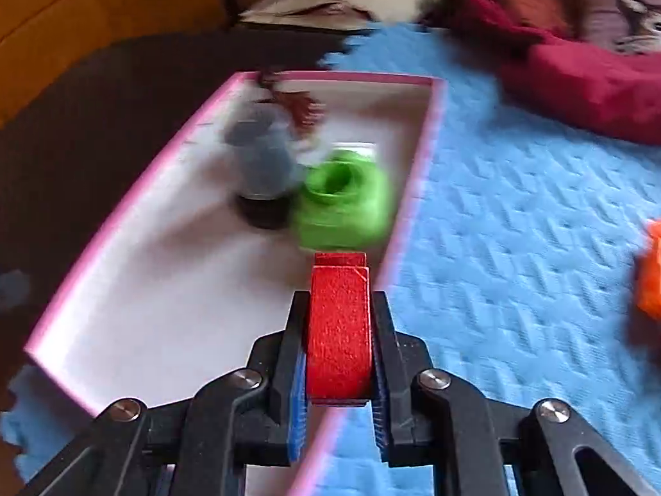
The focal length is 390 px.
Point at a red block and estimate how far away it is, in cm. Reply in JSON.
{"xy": [340, 327], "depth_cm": 9.6}
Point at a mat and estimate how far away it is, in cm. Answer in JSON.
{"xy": [526, 231], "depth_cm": 21.7}
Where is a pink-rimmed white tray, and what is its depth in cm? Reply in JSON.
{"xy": [142, 192], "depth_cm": 26.4}
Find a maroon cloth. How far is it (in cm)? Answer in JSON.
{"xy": [654, 97], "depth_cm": 23.5}
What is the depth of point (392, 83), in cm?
29.6
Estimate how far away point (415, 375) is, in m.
0.08
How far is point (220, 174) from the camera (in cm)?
29.3
